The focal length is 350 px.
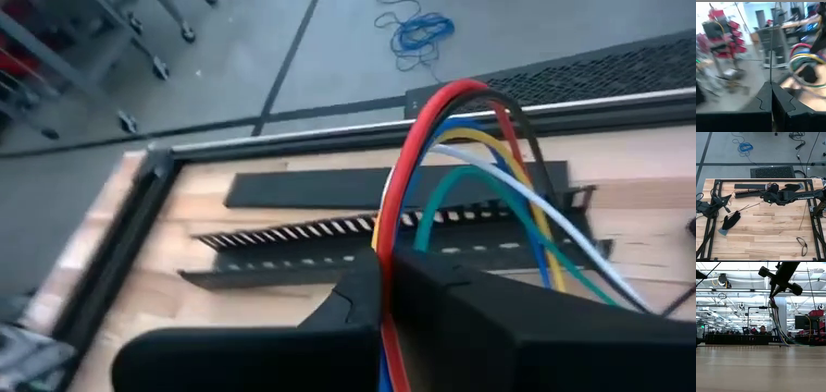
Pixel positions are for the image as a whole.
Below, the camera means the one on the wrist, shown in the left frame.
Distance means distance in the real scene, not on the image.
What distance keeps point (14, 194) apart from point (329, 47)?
278.0cm

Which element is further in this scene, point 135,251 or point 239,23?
point 239,23

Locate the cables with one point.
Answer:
[474,160]

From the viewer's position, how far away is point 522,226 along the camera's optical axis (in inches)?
11.84

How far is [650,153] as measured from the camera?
301 millimetres

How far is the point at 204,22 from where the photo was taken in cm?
305.0

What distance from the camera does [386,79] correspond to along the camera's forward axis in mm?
1756

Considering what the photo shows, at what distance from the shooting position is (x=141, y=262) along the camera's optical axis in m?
0.482

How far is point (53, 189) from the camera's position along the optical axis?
8.358ft

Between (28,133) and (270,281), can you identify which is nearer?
(270,281)

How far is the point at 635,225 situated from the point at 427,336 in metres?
0.294

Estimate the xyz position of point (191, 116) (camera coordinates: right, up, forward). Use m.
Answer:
(-1.059, 0.552, 2.340)

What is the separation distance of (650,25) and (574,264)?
160.3 cm

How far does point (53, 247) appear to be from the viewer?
2.154 metres

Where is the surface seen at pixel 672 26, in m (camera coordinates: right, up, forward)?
(1.196, 0.636, 1.290)

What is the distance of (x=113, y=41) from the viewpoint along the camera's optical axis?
261.2cm

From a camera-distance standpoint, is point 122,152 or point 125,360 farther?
point 122,152

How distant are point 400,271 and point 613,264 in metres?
0.265
